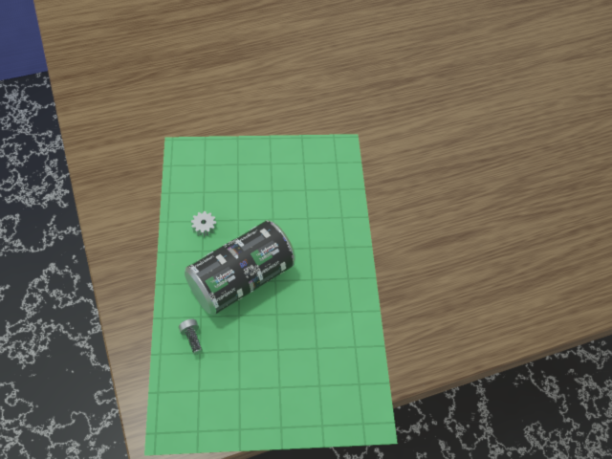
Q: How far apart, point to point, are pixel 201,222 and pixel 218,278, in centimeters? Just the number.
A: 12.7
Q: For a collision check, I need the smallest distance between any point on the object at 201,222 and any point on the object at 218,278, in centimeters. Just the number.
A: 4.5
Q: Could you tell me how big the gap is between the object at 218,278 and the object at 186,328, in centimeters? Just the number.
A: 1.6
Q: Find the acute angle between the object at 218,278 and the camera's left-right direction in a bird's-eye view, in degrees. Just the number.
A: 36
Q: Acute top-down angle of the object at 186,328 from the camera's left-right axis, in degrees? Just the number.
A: 67
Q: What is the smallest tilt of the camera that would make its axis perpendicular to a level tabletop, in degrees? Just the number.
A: 32
